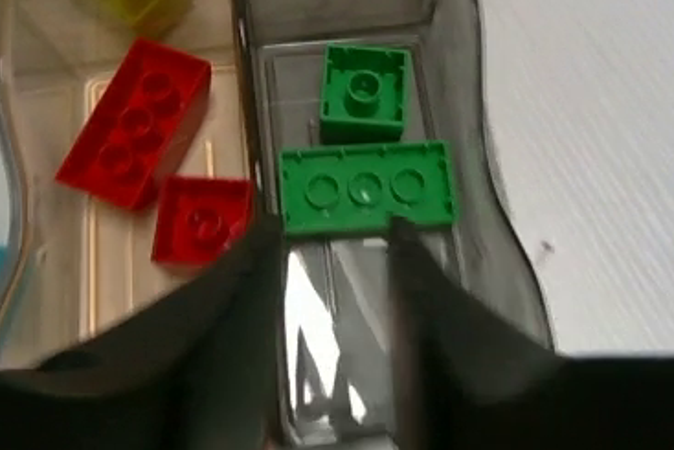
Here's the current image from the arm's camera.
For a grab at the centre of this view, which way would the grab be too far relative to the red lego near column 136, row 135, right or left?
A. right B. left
A
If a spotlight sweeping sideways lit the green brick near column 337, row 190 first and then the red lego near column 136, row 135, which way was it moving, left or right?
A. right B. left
B
